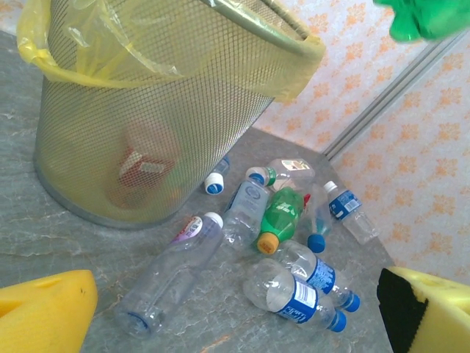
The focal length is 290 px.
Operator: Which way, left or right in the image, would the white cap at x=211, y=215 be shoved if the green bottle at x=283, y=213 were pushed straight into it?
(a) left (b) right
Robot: (a)
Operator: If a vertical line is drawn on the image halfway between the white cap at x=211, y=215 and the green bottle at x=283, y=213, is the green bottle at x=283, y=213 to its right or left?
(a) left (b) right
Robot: (b)
